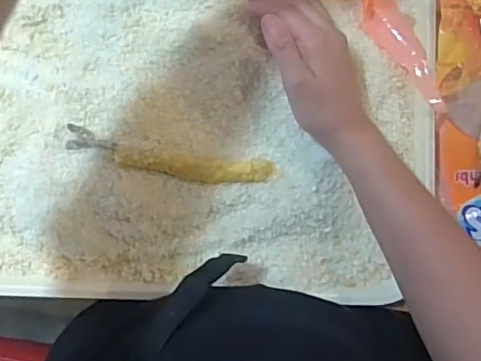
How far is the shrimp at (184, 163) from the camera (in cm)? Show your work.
Opposite edges: (66, 142), (271, 179)
Real size ≈ 17.1 cm
Apparent size = √((271 − 66)² + (179 − 142)²) = 208 px
Focal length ≈ 550 px
Depth = focal length × real size / apparent size = 550 × 17.1 / 208 = 45.2 cm
